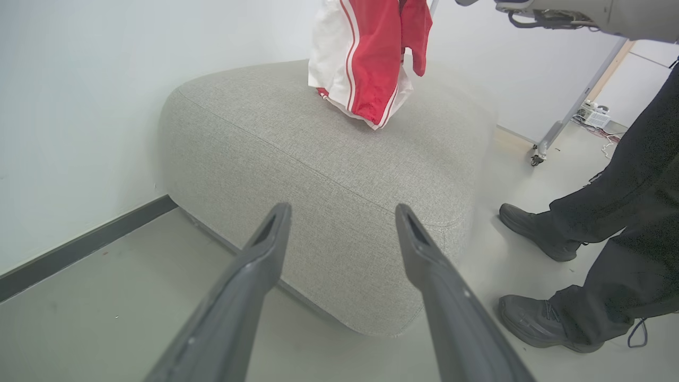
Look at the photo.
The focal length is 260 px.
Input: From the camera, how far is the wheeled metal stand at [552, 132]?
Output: Approx. 1.480 meters.
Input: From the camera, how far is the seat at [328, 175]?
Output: Approx. 0.346 meters.
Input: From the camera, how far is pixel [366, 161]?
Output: Approx. 0.361 meters.
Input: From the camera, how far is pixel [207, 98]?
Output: Approx. 0.407 meters.
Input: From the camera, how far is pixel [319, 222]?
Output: Approx. 0.351 meters.
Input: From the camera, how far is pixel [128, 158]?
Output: Approx. 0.480 meters.
